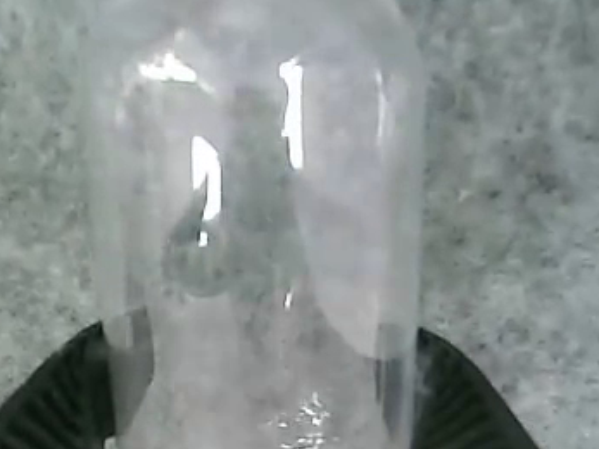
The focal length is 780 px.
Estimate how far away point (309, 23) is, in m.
0.103
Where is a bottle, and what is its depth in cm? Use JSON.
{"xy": [258, 82], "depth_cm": 10.5}
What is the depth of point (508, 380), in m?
0.135
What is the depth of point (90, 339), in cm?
12.0
